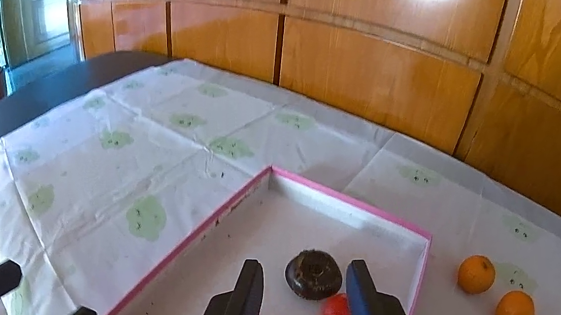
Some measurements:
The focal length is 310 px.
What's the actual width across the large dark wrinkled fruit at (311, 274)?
To grasp the large dark wrinkled fruit at (311, 274), the gripper must open about 4.2 cm.

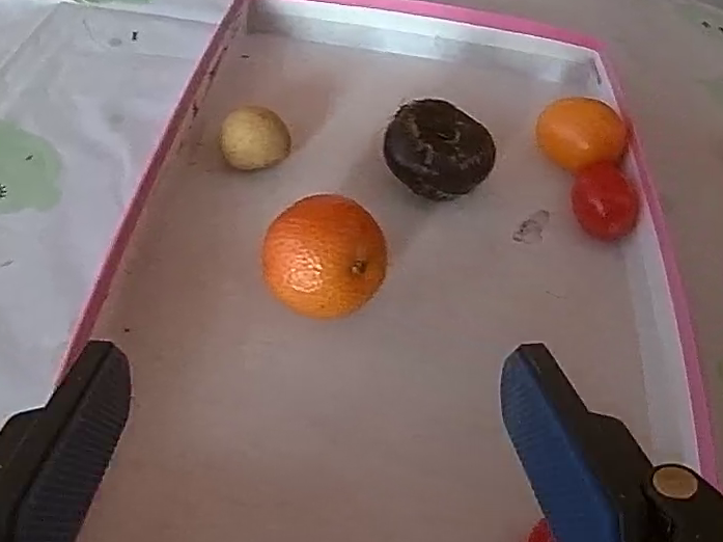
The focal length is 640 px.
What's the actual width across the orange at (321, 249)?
To grasp the orange at (321, 249), the gripper must open about 3.8 cm.

